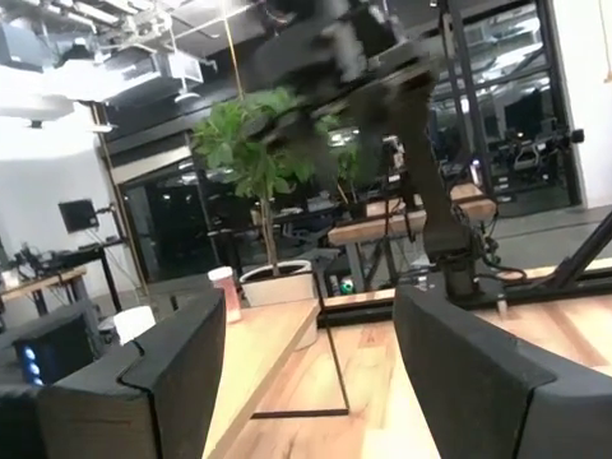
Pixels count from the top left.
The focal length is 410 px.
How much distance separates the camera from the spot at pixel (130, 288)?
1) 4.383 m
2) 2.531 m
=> 1
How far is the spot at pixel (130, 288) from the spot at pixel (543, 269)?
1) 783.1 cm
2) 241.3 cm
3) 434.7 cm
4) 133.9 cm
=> 3
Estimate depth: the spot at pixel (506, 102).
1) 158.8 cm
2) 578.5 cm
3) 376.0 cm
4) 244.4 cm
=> 3
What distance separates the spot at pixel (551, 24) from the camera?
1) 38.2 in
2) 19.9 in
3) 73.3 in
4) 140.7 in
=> 4
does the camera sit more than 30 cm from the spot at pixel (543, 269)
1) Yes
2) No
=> 1
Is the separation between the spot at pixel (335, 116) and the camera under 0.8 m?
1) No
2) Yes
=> 2
